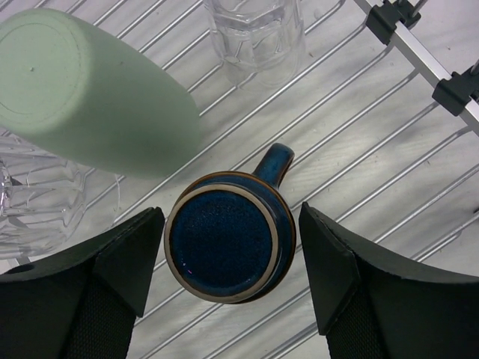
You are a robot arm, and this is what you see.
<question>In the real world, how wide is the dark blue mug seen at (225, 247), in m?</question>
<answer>0.058 m</answer>
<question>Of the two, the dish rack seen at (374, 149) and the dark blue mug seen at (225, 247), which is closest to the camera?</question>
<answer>the dark blue mug</answer>
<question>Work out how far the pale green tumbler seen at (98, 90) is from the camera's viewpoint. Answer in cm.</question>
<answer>11.6 cm</answer>
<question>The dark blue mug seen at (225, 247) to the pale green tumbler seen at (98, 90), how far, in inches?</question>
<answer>3.3 in</answer>
